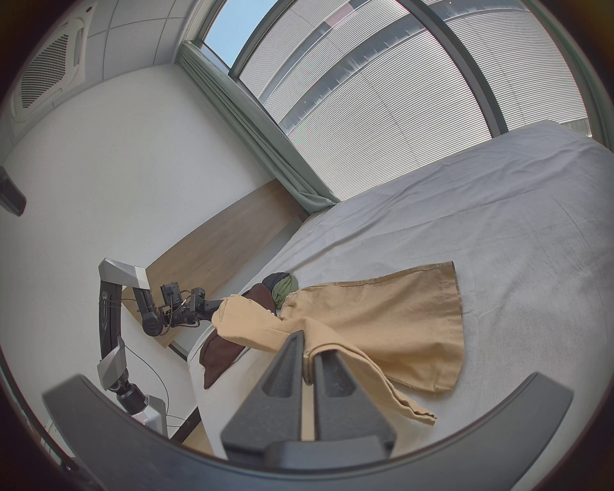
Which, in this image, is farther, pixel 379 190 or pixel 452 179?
pixel 379 190

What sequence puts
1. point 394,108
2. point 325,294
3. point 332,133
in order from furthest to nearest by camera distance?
1. point 332,133
2. point 394,108
3. point 325,294

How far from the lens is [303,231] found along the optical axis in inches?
47.71

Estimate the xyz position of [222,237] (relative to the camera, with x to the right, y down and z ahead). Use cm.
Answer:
(-56.0, -6.1, 103.9)

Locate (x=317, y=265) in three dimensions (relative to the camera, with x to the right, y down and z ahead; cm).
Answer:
(4.3, 7.6, 65.0)

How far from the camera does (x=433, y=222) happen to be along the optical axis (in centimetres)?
39.6

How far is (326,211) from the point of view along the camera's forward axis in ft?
4.333

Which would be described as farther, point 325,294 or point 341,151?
point 341,151

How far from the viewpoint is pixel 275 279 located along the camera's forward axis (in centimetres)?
67.3

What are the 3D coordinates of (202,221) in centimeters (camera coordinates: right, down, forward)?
(-70.0, -16.9, 100.1)

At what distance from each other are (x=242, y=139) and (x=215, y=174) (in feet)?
1.615

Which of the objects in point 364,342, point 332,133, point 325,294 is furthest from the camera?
point 332,133

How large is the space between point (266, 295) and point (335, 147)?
1148 mm

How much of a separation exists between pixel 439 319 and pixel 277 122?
5.316 ft

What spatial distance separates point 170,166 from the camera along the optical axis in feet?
2.948

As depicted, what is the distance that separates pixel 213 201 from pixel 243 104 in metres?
0.856

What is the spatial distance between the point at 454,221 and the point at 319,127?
3.861 ft

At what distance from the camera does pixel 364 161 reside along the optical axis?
111.7 cm

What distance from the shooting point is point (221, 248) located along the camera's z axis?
3.332ft

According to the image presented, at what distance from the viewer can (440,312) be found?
20.2cm

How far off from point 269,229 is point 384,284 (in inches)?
42.31

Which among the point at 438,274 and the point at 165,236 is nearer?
the point at 438,274

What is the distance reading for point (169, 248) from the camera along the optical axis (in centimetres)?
83.1
